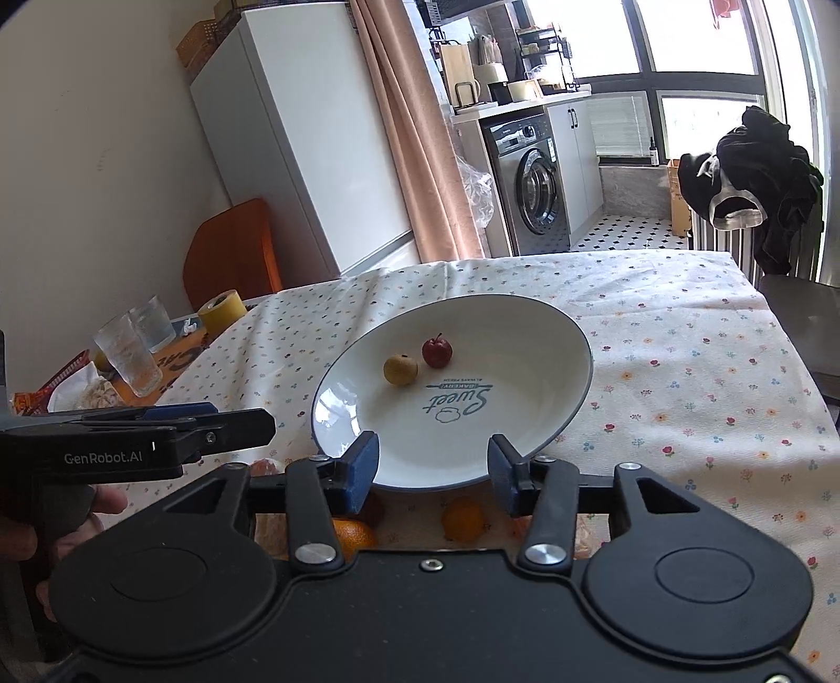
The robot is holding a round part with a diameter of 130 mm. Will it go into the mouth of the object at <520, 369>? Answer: Yes.
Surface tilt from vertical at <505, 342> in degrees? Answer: 58°.
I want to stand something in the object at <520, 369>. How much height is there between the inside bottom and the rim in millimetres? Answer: 33 mm.
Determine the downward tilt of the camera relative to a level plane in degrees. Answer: 31°.
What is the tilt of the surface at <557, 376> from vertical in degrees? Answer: 51°.
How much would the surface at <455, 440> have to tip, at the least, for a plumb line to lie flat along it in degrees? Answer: 89°.
